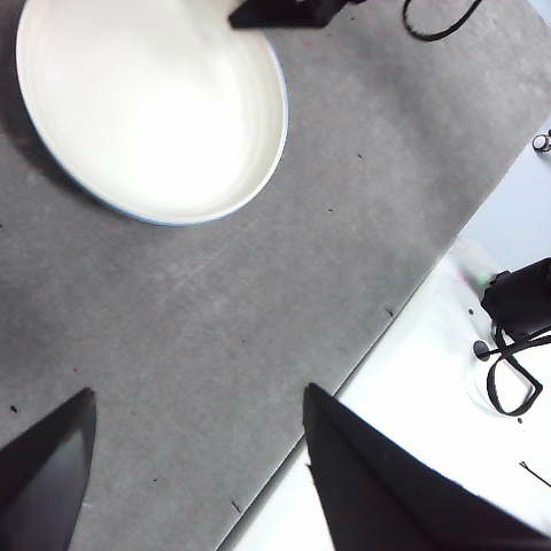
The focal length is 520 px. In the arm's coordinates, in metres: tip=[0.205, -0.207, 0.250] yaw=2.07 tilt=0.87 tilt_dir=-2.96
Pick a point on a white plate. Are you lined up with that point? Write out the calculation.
White plate: at (155, 102)
Going straight down, the gripper lands at: (75, 481)
Error right in the picture ≈ 0.034 m
Error up in the picture ≈ 0.294 m
Picture right, in the arm's axes = (cos(yaw), sin(yaw)) = (cos(2.07), sin(2.07)) = (-0.479, 0.878)
Picture up, in the arm's axes = (-sin(yaw), cos(yaw)) = (-0.878, -0.479)
Move = error right × picture right + error up × picture up = 0.034 × (-0.479, 0.878) + 0.294 × (-0.878, -0.479) = (-0.274, -0.111) m
Goal = tip + move = (0.205, -0.207) + (-0.274, -0.111) = (-0.069, -0.318) m
Distance to move = √((-0.274)² + (-0.111)²) = 0.296 m
Lined up (within 0.02 m)? 0.296 ≥ 0.02, so no
